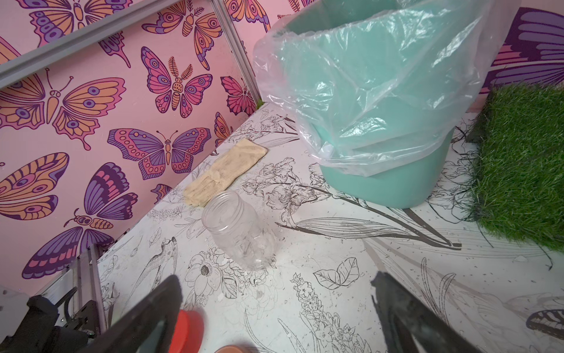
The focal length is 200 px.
<question>If the teal bin seen at [398, 188] slid sideways at a constant speed, which way, left or right, would get it out of the photo sooner?</question>
<answer>right</answer>
<question>If I add a logo on one half, which half makes it overlap the part of the teal bin seen at [398, 188], right or left?</question>
<answer>right</answer>
